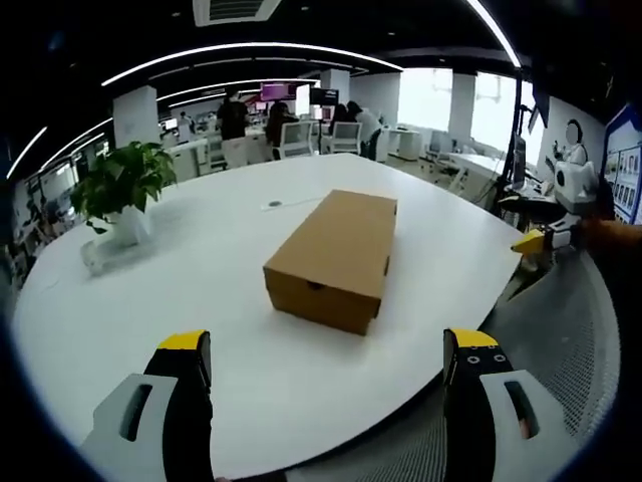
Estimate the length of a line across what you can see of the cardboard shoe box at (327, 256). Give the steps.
Physical span ≈ 15.3 cm
Edge pixels: (280, 247), (387, 269)
Span in the image = √((387 - 280)² + (269 - 247)²) = 109 px
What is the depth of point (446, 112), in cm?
384.3
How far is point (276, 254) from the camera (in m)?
0.29
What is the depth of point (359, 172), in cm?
94.8
